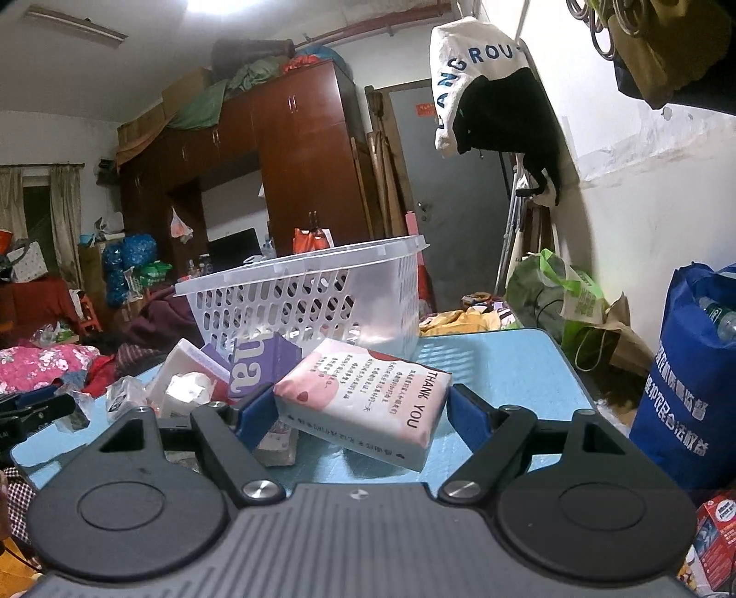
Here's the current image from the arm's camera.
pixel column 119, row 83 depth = 237 centimetres
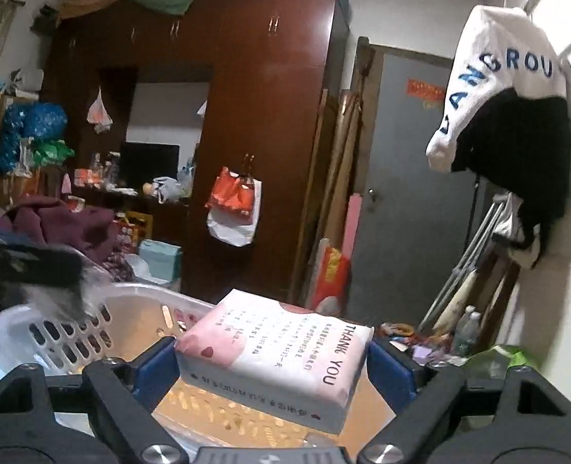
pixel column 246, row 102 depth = 237 centimetres
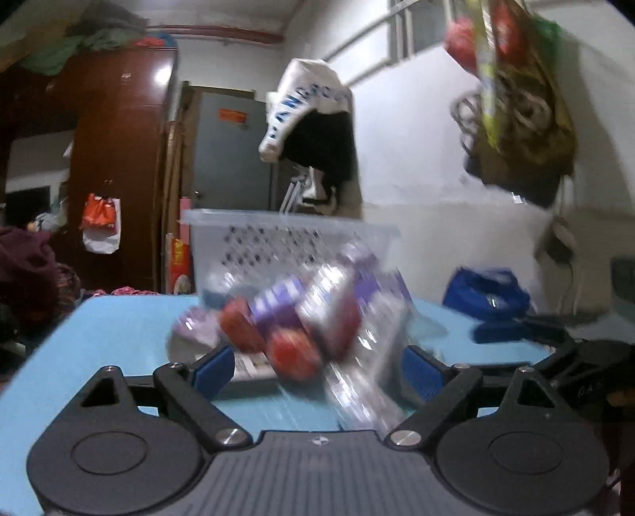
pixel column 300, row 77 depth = 117 centimetres
